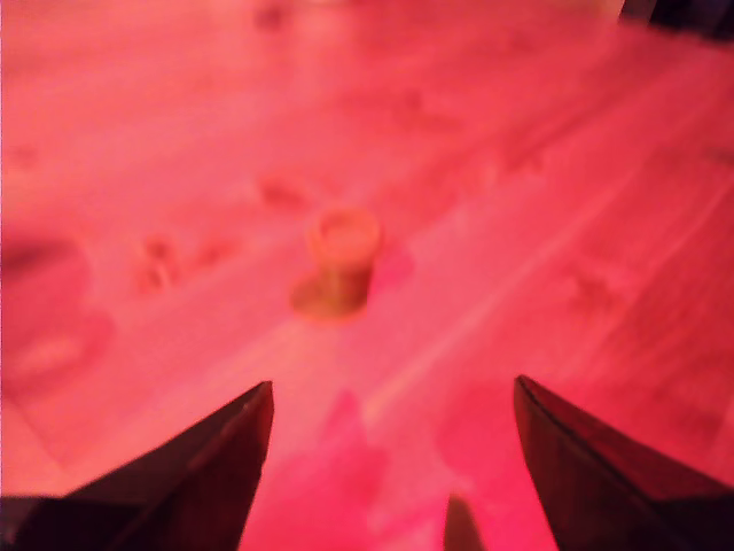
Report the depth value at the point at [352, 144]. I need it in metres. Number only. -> 0.308
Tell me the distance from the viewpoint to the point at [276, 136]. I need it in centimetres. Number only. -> 30.9
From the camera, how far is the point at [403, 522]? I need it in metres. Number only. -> 0.147
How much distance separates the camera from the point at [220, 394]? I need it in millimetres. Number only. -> 174
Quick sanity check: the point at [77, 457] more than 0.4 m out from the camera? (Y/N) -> N
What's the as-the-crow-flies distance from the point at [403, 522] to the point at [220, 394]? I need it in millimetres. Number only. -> 71
